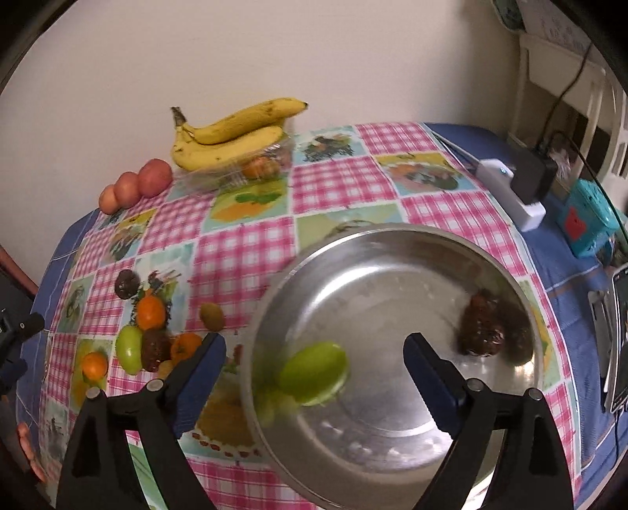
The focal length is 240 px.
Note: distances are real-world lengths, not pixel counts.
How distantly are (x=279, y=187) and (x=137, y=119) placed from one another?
0.380 metres

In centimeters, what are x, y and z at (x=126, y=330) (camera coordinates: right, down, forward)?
(-19.1, 6.2, 18.7)

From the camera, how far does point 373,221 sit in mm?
243

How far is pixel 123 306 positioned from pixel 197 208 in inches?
7.05

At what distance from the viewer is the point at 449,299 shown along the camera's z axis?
188 millimetres

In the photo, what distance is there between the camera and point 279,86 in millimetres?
333

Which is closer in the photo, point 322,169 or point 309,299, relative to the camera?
point 309,299

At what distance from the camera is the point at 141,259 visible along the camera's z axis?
0.283m

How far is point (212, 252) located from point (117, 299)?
17.2 cm

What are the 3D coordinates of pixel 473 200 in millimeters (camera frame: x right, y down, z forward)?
(194, -83, 235)

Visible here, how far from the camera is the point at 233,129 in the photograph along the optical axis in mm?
296

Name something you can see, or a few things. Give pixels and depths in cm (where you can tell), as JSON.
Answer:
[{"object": "dark brown fruit", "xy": [481, 329], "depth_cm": 14.3}, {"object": "green fruit", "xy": [128, 348], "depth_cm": 17.8}, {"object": "phone stand", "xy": [617, 345]}, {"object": "steel bowl", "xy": [373, 251], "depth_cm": 20.9}, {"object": "teal toy", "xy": [586, 216]}, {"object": "black adapter", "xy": [517, 188]}]

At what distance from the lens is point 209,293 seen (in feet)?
0.766

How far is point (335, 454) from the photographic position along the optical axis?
13.6cm

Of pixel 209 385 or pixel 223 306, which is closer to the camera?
pixel 209 385

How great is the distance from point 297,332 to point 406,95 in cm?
45.3

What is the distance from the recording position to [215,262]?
9.89 inches
